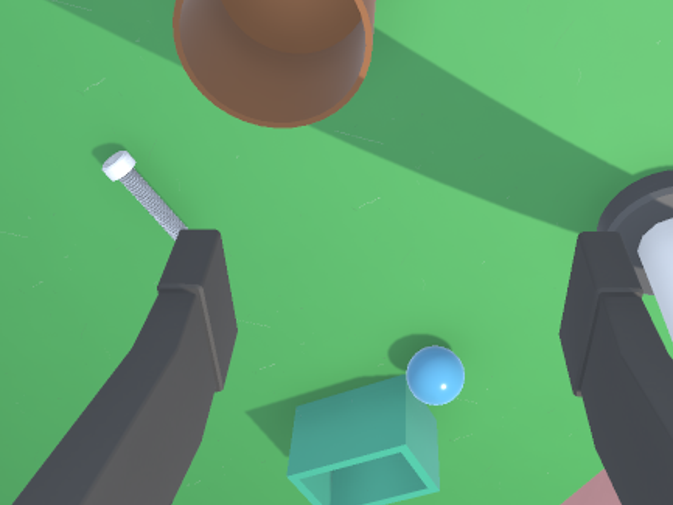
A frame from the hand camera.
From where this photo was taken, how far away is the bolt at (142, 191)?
46.4 cm
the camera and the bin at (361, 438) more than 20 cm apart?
Yes
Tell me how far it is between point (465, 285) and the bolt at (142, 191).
22.5 cm
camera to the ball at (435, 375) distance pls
52.0 cm
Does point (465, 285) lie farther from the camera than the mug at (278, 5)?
Yes
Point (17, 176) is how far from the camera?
47.9 cm
